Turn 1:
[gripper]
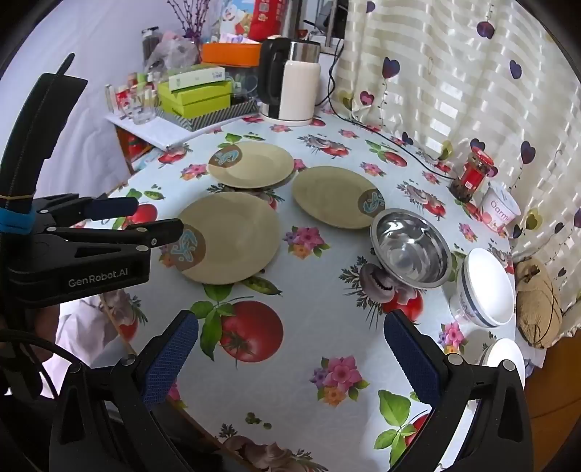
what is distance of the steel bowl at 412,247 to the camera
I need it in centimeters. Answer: 29.5cm.
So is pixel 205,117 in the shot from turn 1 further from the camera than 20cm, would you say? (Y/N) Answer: Y.
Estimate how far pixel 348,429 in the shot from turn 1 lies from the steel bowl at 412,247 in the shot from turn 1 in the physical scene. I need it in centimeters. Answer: 25.6cm.
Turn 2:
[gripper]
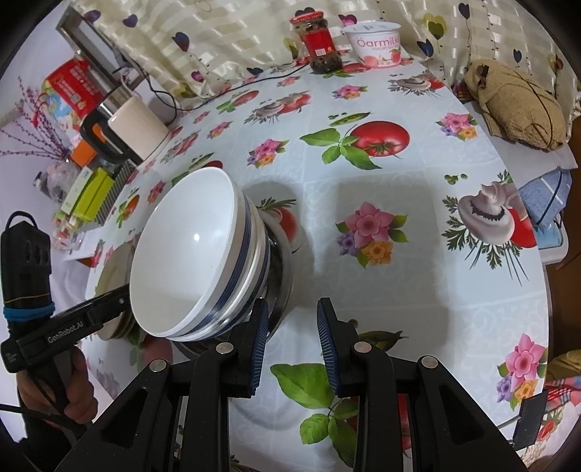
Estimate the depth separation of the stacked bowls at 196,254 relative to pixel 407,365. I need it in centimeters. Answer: 9.6cm.
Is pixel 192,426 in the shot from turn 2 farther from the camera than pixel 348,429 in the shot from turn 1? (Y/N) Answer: N.
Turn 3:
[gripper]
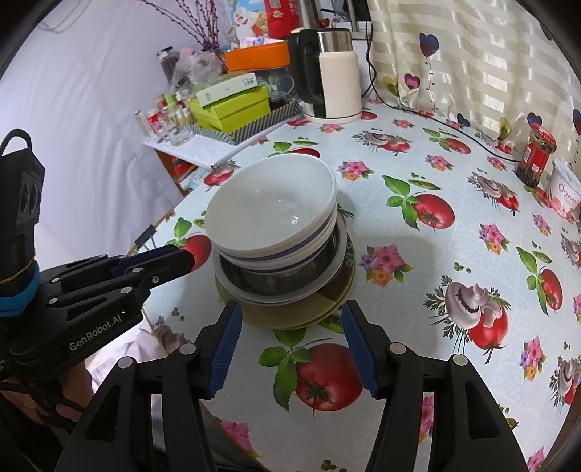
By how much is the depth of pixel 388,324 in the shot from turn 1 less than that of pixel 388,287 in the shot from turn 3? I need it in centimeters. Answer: 11.6cm.
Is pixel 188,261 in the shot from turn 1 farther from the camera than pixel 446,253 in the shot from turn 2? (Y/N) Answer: Y.
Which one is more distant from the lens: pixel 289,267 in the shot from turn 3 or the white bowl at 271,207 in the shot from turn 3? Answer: The white bowl at 271,207 in the shot from turn 3.
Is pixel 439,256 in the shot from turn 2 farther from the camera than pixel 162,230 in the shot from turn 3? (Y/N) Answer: N.
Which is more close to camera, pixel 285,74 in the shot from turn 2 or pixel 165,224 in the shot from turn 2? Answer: Pixel 165,224 in the shot from turn 2.
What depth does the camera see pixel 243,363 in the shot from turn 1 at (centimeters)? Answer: 19.5cm.
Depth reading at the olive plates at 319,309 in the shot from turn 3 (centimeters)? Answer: 19.0cm.
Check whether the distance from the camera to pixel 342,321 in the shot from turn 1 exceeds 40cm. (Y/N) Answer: N.
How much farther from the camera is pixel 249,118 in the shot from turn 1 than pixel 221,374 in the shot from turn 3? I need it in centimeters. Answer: 44.6cm.
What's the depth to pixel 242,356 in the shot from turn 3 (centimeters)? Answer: 20.7cm.
